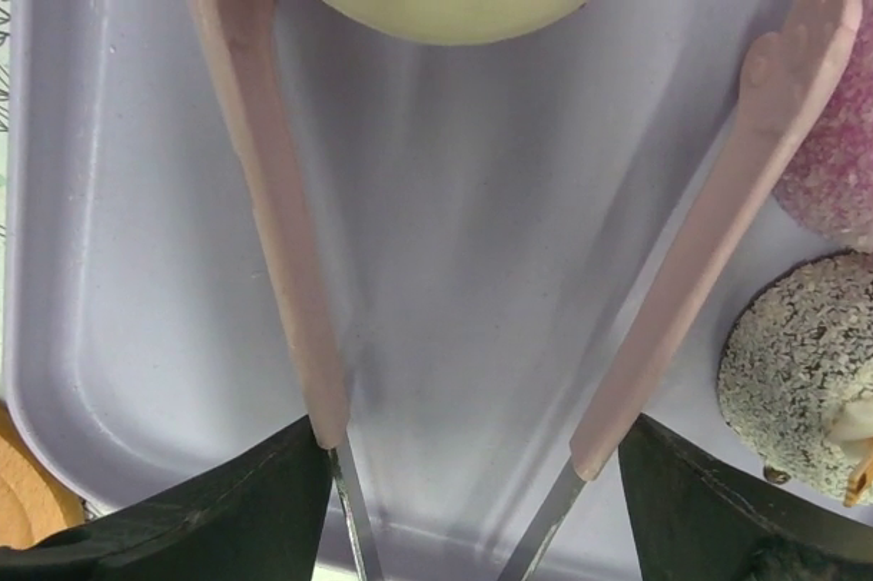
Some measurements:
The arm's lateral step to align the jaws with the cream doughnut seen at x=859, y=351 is 7.3 centimeters right.
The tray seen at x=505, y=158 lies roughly 6.2 centimeters from the fingertips.
